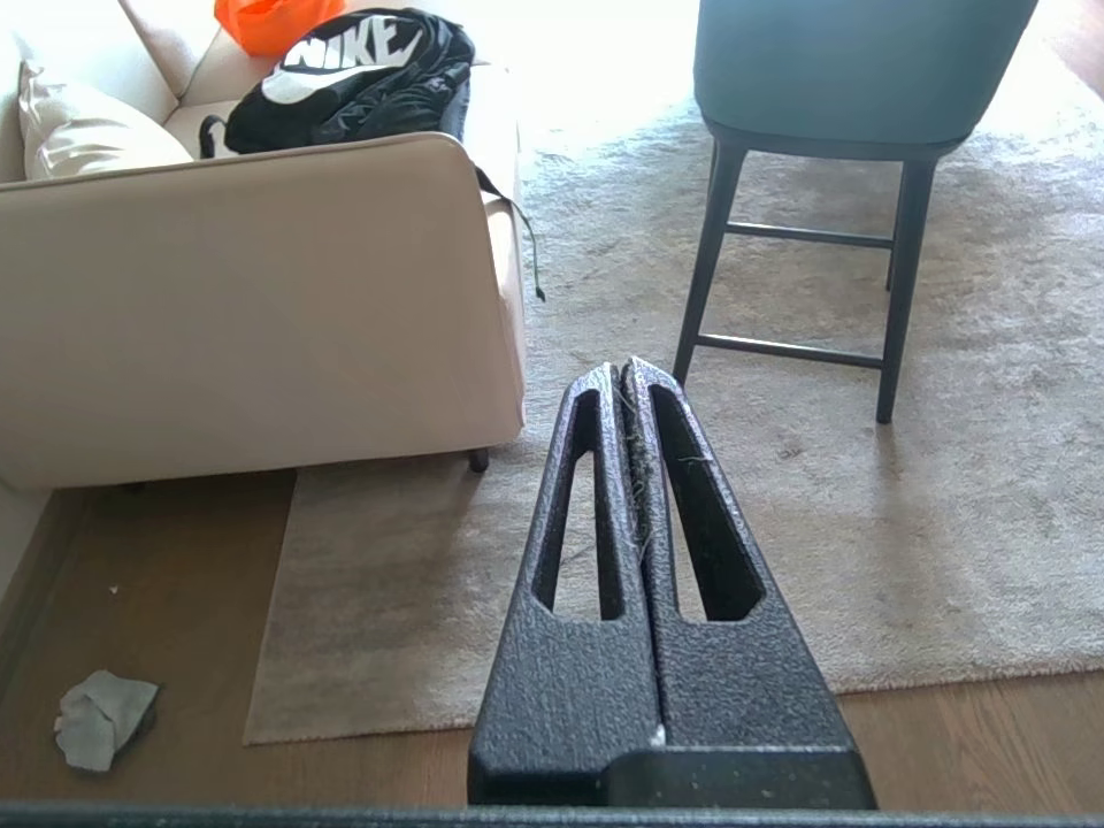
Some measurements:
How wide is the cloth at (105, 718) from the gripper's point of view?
approx. 11.6 cm

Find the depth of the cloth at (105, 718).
approx. 104.8 cm

